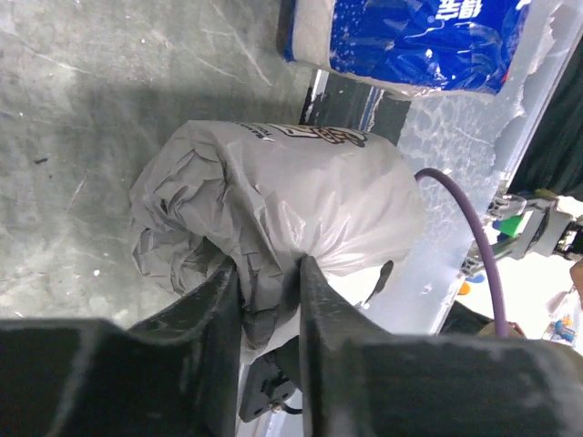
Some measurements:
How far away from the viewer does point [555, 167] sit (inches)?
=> 35.0 inches.
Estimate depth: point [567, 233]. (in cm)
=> 84.8 centimetres.
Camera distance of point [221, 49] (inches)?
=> 7.0 inches.
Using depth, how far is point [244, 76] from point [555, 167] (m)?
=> 0.985 metres.
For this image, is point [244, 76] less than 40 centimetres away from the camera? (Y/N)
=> Y.
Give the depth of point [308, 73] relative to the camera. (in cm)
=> 22.1 centimetres.
